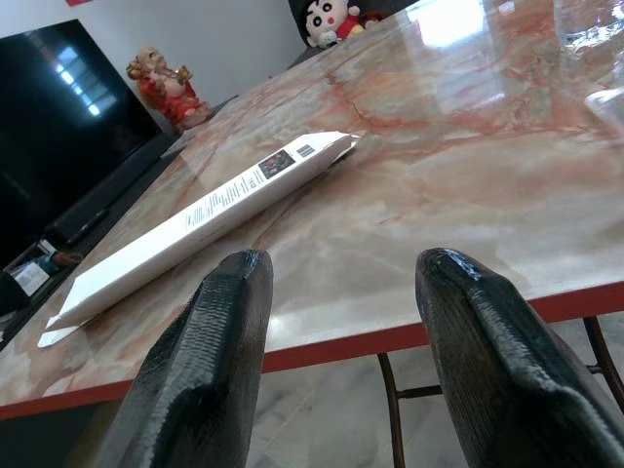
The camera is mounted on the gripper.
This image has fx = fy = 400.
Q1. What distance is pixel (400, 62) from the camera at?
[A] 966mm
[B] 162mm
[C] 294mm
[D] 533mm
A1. [D] 533mm

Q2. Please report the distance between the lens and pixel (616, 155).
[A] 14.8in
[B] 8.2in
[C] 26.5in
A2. [B] 8.2in

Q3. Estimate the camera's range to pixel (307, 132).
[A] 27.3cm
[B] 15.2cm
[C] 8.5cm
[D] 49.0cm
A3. [D] 49.0cm

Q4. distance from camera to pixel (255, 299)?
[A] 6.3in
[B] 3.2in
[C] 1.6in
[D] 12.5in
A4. [B] 3.2in

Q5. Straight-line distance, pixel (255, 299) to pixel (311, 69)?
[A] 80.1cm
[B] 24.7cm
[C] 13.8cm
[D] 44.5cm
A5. [A] 80.1cm

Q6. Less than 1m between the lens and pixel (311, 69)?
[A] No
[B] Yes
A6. [B] Yes

